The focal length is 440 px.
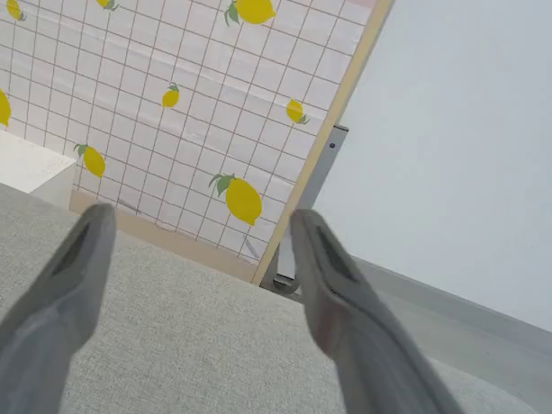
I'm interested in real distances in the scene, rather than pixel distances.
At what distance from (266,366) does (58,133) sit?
751mm

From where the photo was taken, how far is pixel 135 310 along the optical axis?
34.1 cm

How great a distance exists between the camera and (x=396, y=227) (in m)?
1.08

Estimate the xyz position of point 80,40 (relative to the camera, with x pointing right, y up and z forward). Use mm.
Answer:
(-372, 322, 793)

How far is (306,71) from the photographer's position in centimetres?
78.8

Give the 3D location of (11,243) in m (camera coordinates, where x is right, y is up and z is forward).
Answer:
(-0.221, -0.032, 0.345)

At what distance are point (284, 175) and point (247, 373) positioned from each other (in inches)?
22.38

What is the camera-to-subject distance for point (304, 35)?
30.04 inches

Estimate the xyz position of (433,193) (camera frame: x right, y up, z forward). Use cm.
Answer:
(33.1, 3.2, 103.7)

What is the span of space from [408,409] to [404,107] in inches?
37.49

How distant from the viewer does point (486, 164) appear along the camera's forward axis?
39.22 inches

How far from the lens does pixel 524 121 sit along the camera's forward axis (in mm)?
951

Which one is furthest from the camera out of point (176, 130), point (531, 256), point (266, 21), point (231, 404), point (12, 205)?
point (531, 256)

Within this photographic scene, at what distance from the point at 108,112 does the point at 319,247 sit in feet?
2.80

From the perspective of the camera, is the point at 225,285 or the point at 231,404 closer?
the point at 231,404

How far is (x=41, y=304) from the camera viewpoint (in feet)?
0.24

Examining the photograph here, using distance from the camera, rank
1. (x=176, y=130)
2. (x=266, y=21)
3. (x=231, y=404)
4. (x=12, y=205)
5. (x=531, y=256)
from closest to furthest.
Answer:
(x=231, y=404)
(x=12, y=205)
(x=266, y=21)
(x=176, y=130)
(x=531, y=256)

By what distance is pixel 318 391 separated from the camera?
0.35m

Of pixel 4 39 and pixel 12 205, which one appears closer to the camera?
pixel 12 205

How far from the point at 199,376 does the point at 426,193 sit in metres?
0.83

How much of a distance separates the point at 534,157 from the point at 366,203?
32.8 centimetres

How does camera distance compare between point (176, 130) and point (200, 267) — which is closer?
point (200, 267)

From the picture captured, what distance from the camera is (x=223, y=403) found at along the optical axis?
0.30m
